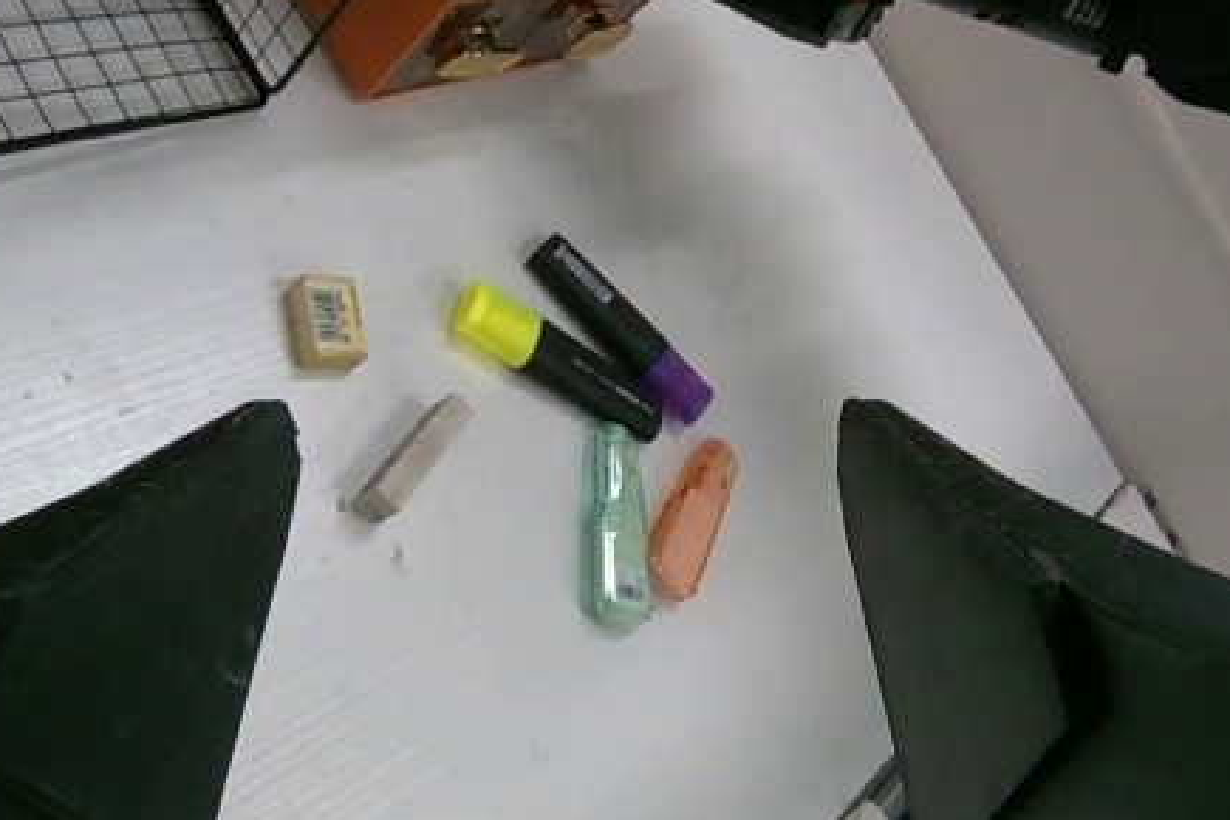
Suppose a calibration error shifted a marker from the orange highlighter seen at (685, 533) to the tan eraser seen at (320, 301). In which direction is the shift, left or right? Left.
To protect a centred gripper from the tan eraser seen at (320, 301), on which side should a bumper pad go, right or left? Left.
